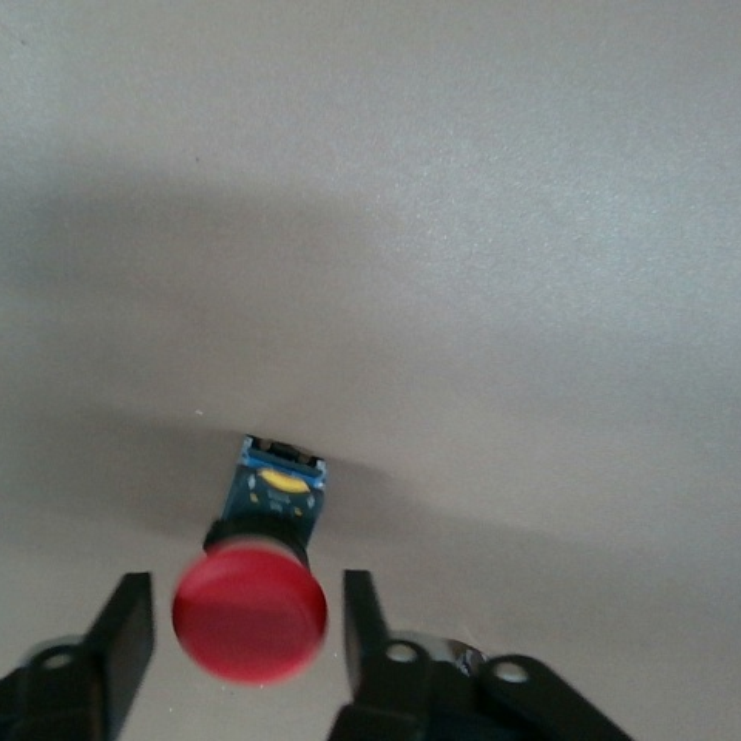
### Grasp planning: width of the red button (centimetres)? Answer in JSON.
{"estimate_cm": 3.7}

